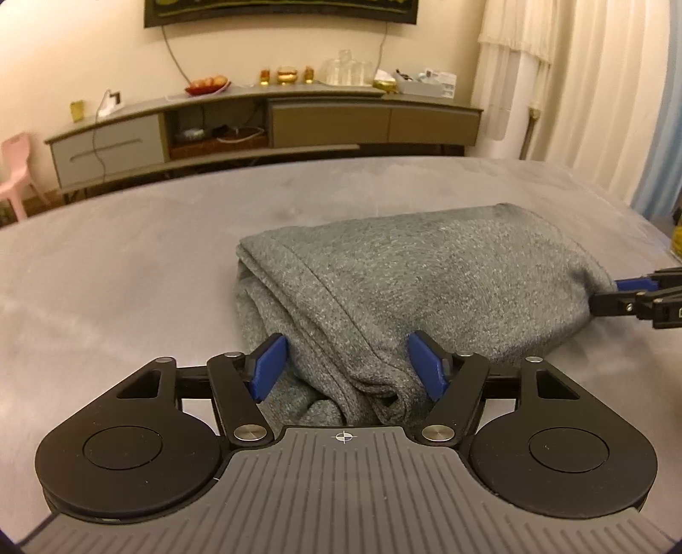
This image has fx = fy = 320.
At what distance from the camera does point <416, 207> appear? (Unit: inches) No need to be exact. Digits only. 14
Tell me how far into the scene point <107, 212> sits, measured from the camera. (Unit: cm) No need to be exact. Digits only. 31
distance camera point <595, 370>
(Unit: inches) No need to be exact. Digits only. 7
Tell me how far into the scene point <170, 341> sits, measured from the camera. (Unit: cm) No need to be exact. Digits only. 18
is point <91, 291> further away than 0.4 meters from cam no
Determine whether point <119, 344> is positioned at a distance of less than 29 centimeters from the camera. yes
